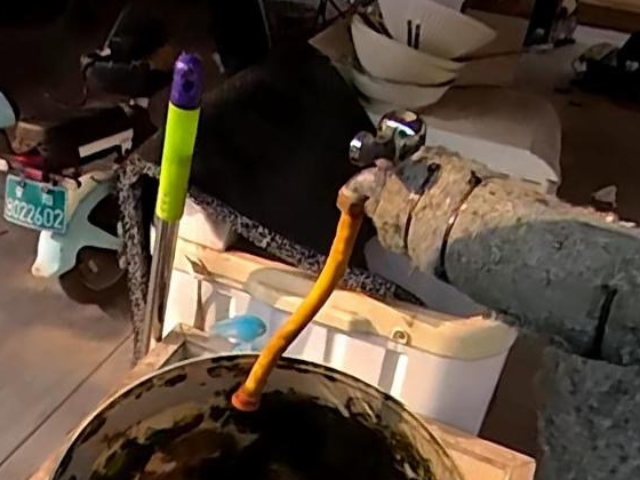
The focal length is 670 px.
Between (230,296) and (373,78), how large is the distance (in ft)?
1.466

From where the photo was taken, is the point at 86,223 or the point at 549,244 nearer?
the point at 549,244

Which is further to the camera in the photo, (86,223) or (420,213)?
(86,223)

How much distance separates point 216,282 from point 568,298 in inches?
21.33

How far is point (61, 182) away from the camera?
158.2 cm

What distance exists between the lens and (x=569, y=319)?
0.307 meters

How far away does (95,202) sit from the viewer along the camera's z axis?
68.85 inches

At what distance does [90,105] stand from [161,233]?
1.036m

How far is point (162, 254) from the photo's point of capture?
0.784 meters

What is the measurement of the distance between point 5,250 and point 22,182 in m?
0.612

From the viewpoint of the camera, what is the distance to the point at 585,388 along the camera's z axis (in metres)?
0.274

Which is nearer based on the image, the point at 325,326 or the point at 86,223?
the point at 325,326

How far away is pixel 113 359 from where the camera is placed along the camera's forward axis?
177.4cm

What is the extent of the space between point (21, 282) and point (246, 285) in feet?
4.544

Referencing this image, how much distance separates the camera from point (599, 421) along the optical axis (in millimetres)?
262

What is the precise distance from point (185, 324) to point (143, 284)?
0.246ft

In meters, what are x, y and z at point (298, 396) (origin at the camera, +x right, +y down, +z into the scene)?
(-0.018, 0.135, 0.580)

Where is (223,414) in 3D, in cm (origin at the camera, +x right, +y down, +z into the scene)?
(-8.4, 15.1, 57.7)

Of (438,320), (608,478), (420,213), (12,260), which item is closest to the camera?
(608,478)

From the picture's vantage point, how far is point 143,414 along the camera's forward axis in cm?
53.2

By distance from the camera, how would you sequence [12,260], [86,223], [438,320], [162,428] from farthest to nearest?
[12,260]
[86,223]
[438,320]
[162,428]

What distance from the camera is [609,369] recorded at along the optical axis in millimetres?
268

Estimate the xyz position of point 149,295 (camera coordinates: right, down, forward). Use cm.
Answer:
(-21.2, 6.9, 82.2)
